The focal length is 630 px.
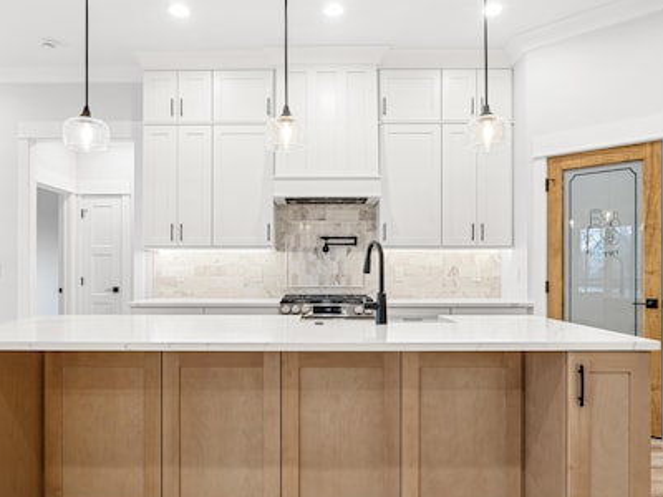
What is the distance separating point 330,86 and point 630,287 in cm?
279

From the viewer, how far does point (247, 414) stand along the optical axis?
259cm

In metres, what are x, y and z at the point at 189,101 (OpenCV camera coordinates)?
(-1.20, -1.24, 5.39)

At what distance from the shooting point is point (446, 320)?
316 centimetres

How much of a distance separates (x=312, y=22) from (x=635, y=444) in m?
3.72

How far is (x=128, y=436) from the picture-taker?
2601 millimetres

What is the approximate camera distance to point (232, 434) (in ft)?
8.49

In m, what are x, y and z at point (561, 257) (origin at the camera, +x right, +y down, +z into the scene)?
(1.74, 0.07, 4.82)

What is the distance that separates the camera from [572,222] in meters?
4.77

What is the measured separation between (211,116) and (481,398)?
3.64 m

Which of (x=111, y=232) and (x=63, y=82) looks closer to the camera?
(x=63, y=82)

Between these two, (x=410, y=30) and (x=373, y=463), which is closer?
(x=373, y=463)

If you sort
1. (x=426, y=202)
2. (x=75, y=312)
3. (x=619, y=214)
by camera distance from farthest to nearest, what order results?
(x=75, y=312) > (x=426, y=202) > (x=619, y=214)

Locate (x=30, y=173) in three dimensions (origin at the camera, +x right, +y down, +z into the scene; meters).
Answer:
(-2.74, -0.68, 5.72)

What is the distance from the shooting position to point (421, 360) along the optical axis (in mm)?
2614

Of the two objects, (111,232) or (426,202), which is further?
(111,232)

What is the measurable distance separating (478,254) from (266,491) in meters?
3.49

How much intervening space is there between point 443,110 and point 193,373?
3.58 m

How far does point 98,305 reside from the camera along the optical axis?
732 centimetres

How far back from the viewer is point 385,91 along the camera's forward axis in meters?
5.40

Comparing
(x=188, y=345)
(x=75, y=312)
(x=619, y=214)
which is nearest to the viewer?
(x=188, y=345)

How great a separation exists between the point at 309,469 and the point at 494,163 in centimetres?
349

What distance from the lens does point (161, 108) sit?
5.39 m
